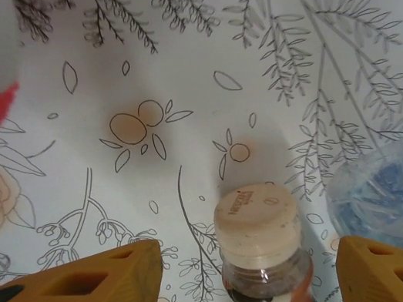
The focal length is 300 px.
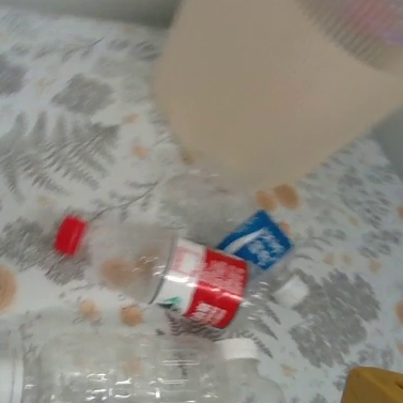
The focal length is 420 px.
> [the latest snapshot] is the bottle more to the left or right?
left
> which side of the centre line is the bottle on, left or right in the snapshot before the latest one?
right
